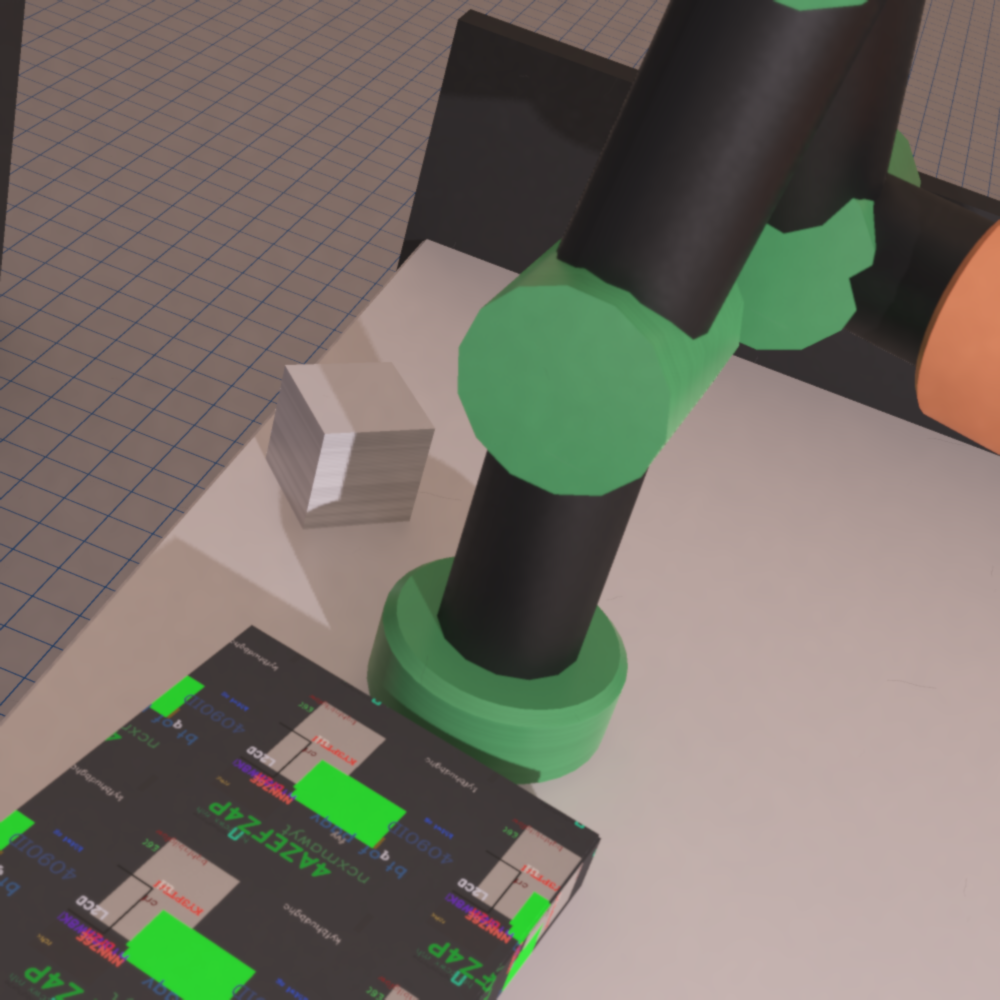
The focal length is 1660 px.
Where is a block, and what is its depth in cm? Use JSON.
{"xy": [348, 444], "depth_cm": 62.9}
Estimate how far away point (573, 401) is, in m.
0.48
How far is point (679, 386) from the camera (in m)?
0.47
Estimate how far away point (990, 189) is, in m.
3.19
